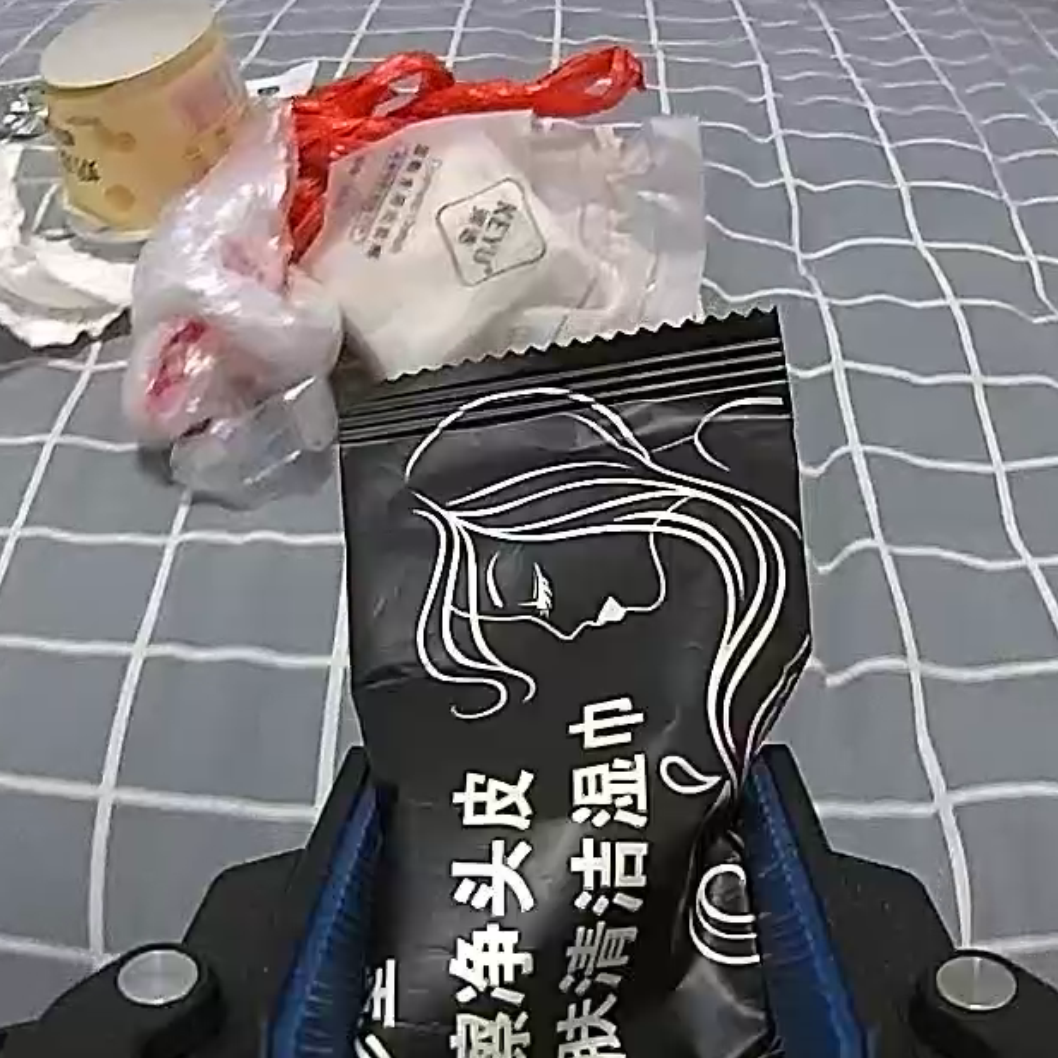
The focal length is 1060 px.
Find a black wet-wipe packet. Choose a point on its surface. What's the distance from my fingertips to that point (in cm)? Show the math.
Where the fingertips would meet: pixel (586, 812), depth ≈ 12.9 cm
Black wet-wipe packet: pixel (575, 575), depth ≈ 12.5 cm
Forward = object depth - fingertip depth = 12.5 - 12.9 = -0.4 cm
Right of the fingertips ≈ -0.1 cm
Down from the fingertips ≈ -3.0 cm
Straight-line distance = √(forward² + right² + down²) = √((-0.4)² + (-0.1)² + (-3.0)²) = 3.0 cm
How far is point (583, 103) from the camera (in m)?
0.33
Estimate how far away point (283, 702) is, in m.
0.23
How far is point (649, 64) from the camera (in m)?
0.46
